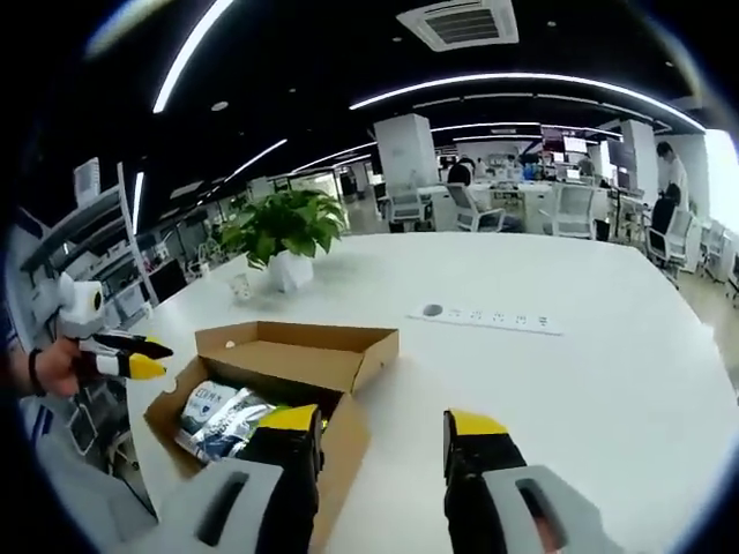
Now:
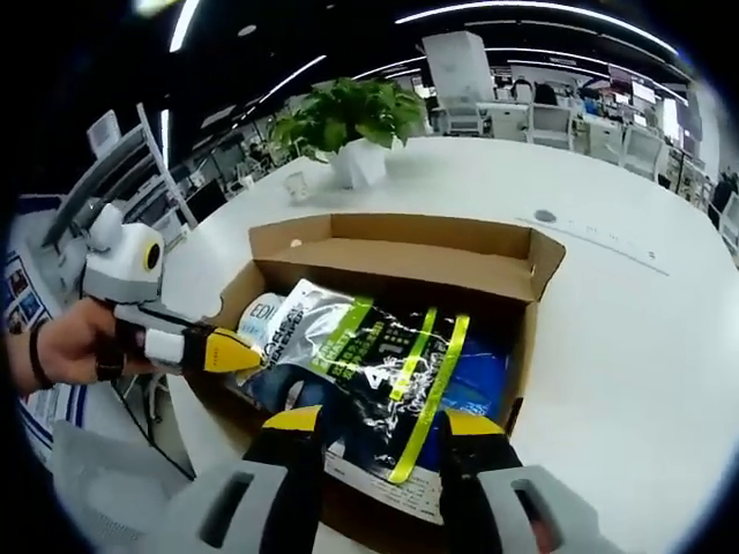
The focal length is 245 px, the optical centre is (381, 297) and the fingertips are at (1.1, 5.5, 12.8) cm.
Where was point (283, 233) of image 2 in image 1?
[221, 336]
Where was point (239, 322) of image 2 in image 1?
[187, 400]
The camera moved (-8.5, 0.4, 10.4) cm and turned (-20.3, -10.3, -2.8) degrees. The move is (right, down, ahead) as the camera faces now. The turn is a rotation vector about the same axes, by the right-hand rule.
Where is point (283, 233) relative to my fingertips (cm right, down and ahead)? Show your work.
In image 1: (221, 336)
Lens distortion: too large to triangulate
Depth by eye ≈ 30.1 cm
Right of the camera ≈ -13.2 cm
Down from the camera ≈ -8.6 cm
Offset = (right, down, depth) - fingertips = (-13.2, -8.6, 30.1) - (1.1, 5.5, 12.8) = (-14.3, -14.1, 17.3) cm
Would the fingertips close on that exact spot? no
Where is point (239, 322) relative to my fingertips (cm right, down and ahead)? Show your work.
In image 1: (187, 400)
Lens distortion: too large to triangulate
Depth by eye ≈ 23.6 cm
Right of the camera ≈ -15.6 cm
Down from the camera ≈ 2.7 cm
Offset = (right, down, depth) - fingertips = (-15.6, 2.7, 23.6) - (1.1, 5.5, 12.8) = (-16.7, -2.8, 10.8) cm
Would the fingertips close on that exact spot? no
